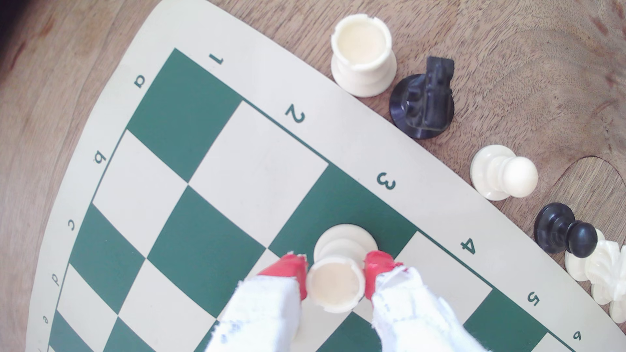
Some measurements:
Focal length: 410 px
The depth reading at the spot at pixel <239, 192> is 0.139 meters.
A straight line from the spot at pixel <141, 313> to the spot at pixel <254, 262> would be 0.062 meters long.
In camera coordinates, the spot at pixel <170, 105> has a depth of 0.139 meters.
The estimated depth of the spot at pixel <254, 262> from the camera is 0.140 meters.
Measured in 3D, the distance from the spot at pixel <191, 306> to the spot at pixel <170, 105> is 0.079 meters.
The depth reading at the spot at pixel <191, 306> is 0.145 meters.
